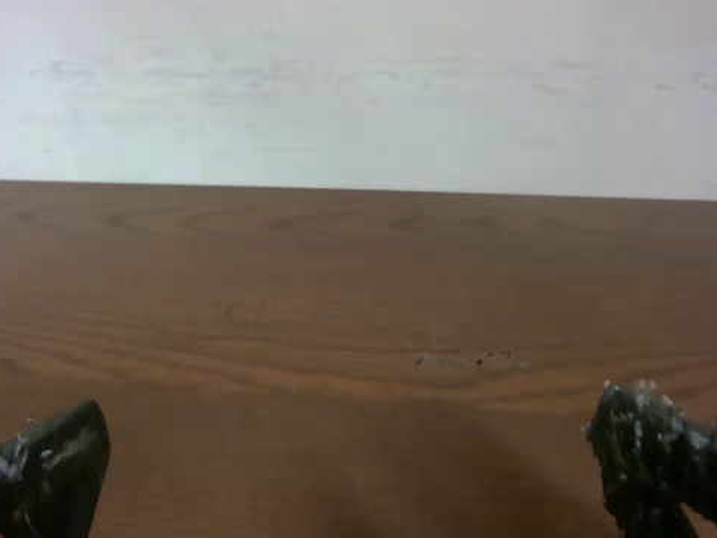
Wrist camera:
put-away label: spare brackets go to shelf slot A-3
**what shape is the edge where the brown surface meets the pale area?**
it's a long, nearly straight line.

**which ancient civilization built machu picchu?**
the inca built machu picchu.

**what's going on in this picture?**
it's a close view of a brown wood-grain surface with a few small marks, a pale scuffed area behind it, and two dark, worn gripper fingertips at the bottom corners.

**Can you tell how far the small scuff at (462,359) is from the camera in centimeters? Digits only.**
35.7

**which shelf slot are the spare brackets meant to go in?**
the spare brackets go in shelf slot A-3.

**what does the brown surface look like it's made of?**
it looks like wood, or something with a wood-grain finish.

